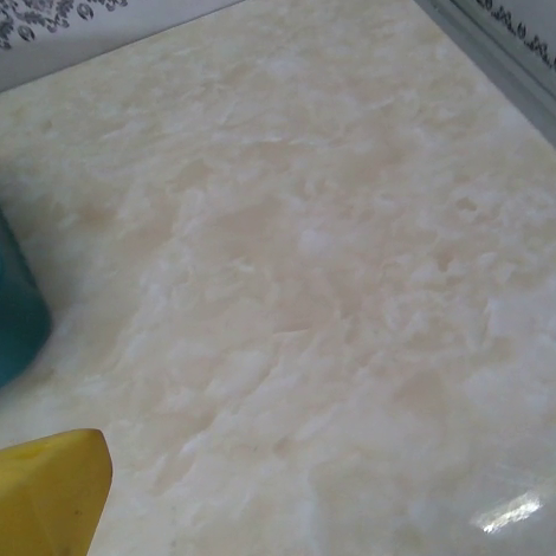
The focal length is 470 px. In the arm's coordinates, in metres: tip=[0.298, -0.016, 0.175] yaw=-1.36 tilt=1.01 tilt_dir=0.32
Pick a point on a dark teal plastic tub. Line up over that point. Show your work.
Dark teal plastic tub: at (2, 330)
Going straight down, the gripper lands at: (393, 516)
Error right in the picture: about -0.216 m
Error up in the picture: about 0.096 m
Picture right, in the arm's axes = (cos(yaw), sin(yaw)) = (cos(-1.36), sin(-1.36)) = (0.209, -0.978)
Picture up, in the arm's axes = (-sin(yaw), cos(yaw)) = (0.978, 0.209)
Move = error right * picture right + error up * picture up = -0.216 * (0.209, -0.978) + 0.096 * (0.978, 0.209) = (0.049, 0.231) m
Target = tip + move = (0.298, -0.016) + (0.049, 0.231) = (0.347, 0.215) m
Distance to move = sqrt(0.049^2 + 0.231^2) = 0.236 m
Lined up to begin with (within 0.02 m)? 0.236 >= 0.02, so no
